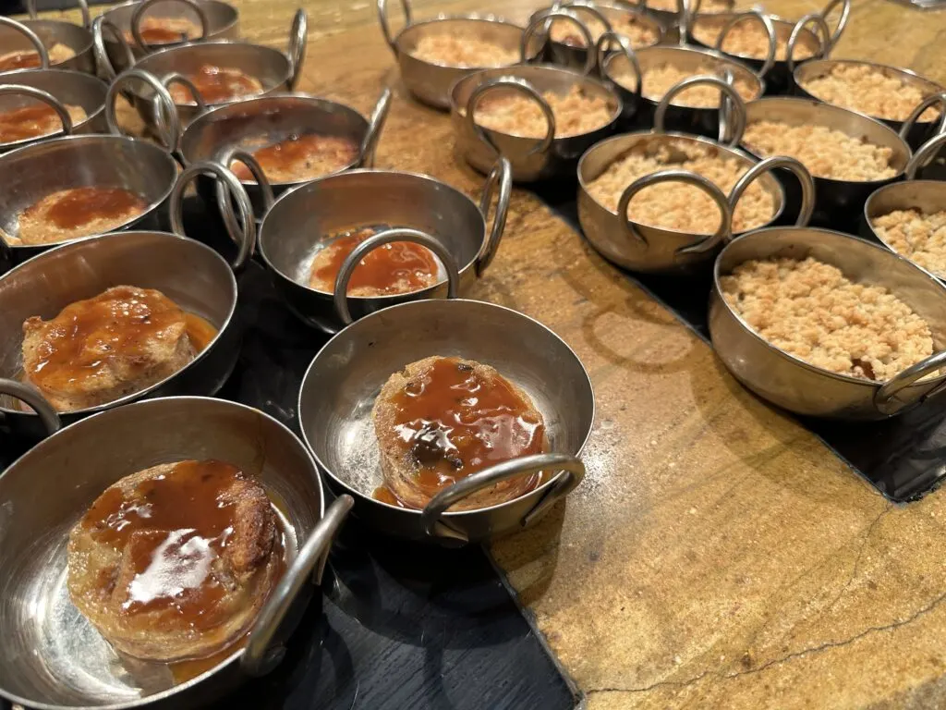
1. Depth reading at pixel [921, 219]? (Unit: metres) Roughly is fine. Leave out the unit.
0.50
2. From where this photo was taken, how far away is the metal bowl seen at [464, 337]? (Unit: metres) Roughly is fine. Leave out the unit.
0.42
3. Could you estimate how far the dessert portion seen at [175, 560] is from the camera? (Unit: metres) Roughly is fine. Leave out the unit.
0.31
4. What's the distance to the caramel sauce seen at [462, 424] from the camera position? (Unit: metres) Roughly is fine. Leave out the unit.
0.35
